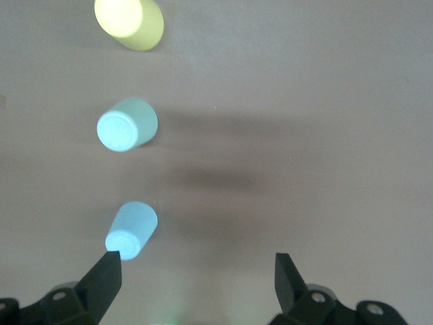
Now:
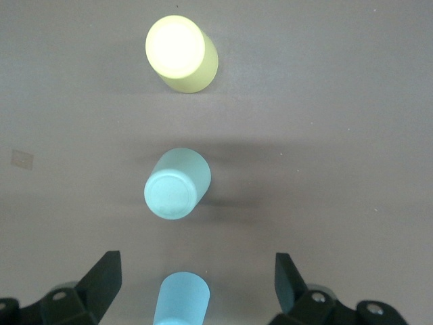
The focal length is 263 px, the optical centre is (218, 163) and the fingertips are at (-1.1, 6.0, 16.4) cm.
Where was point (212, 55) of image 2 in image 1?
[154, 18]
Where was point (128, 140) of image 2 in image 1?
[88, 88]
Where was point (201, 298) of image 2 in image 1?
[150, 222]
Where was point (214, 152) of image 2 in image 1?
[162, 104]
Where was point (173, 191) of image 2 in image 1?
[119, 128]
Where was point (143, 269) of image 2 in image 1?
[103, 198]
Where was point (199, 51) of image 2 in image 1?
[138, 15]
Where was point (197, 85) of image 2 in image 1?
[144, 44]
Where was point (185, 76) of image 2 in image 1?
[128, 36]
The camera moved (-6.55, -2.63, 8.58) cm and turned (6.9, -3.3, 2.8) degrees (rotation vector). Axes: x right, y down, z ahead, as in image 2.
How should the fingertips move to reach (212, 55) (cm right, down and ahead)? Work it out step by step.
Match in image 1: (154, 18)
Lens distortion: small
Corrected for the turn = (154, 18) rotated by (-6.9, 3.3, -2.8) degrees = (167, 61)
Shift in x = 167 - 212 = -45 px
Pixels from centre = 167 - 218 = -51 px
Depth = (focal length * move right - pixels from centre * move ahead) / shift = (263 * (-6.55) - (-51) * 8.58) / (-45) = (-1722.65 - (-437.58)) / (-45) = -1285.07 / (-45) = 28.6 cm
Right of the camera = (x - centre x) * depth / focal length = (212 - 218) * 28.6 / 263 = -0.7 cm
Down from the camera = (y - centre y) * depth / focal length = (55 - 163) * 28.6 / 263 = -11.7 cm
Offset = (right, down, depth) - fingertips = (-0.7, -11.7, 28.6) - (-1.1, 6.0, 16.4) = (0.4, -17.7, 12.2) cm
If I closed now, would that point be between the fingertips? no
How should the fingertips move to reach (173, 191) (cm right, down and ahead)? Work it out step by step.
Match in image 1: (119, 128)
Lens distortion: small
Corrected for the turn = (119, 128) rotated by (-6.9, 3.3, -2.8) degrees = (136, 165)
Shift in x = 136 - 173 = -37 px
Pixels from centre = 136 - 218 = -82 px
Depth = (focal length * move right - pixels from centre * move ahead) / shift = (263 * (-6.55) - (-82) * 8.58) / (-37) = (-1722.65 - (-703.56)) / (-37) = -1019.09 / (-37) = 27.5 cm
Right of the camera = (x - centre x) * depth / focal length = (173 - 218) * 27.5 / 263 = -4.7 cm
Down from the camera = (y - centre y) * depth / focal length = (191 - 163) * 27.5 / 263 = 2.9 cm
Offset = (right, down, depth) - fingertips = (-4.7, 2.9, 27.5) - (-1.1, 6.0, 16.4) = (-3.6, -3.1, 11.1) cm
If I closed now, would that point be between the fingertips? no
